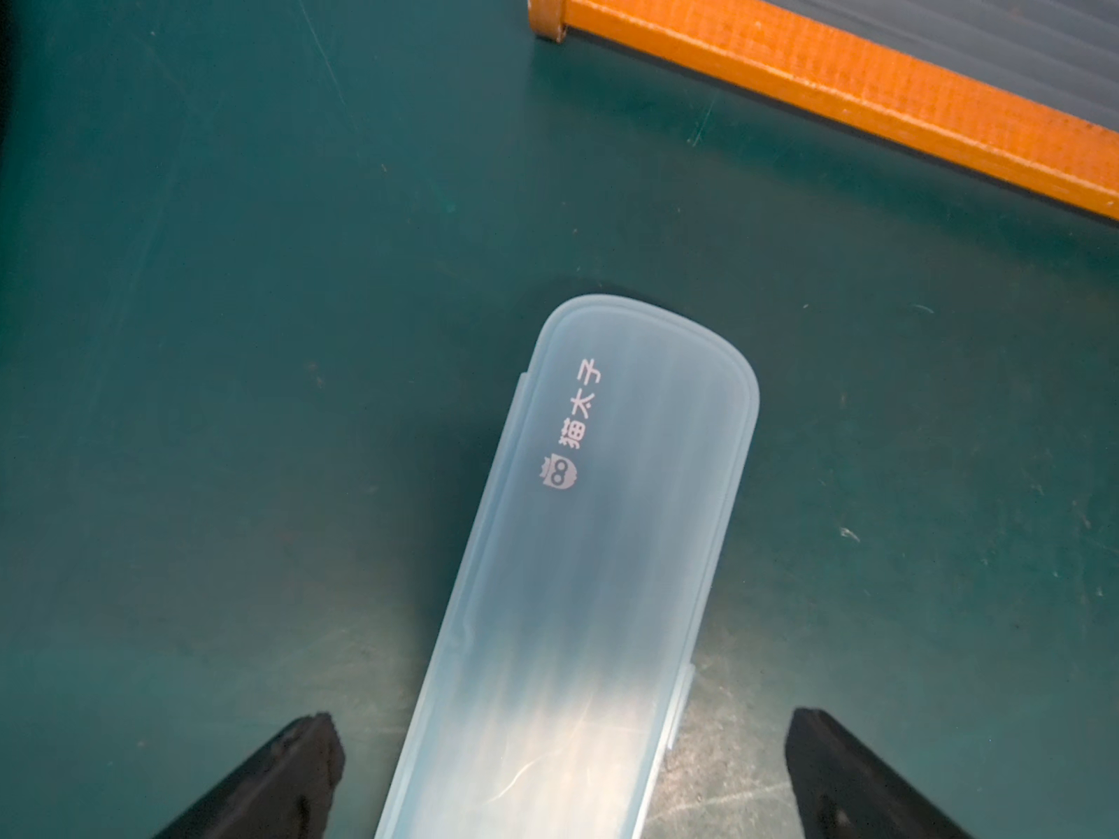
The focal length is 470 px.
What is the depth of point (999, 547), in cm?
16.8
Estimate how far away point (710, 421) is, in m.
0.16
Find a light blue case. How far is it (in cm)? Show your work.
Position in the image: (599, 553)
Edge pixels: (463, 556), (699, 630)
Apparent span = √((699 − 463)² + (630 − 556)²) = 247 px
Real span ≈ 8.1 cm
Distance = focal length × real span / apparent span = 470 × 8.1 / 247 = 15.4 cm
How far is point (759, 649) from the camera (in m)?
0.16
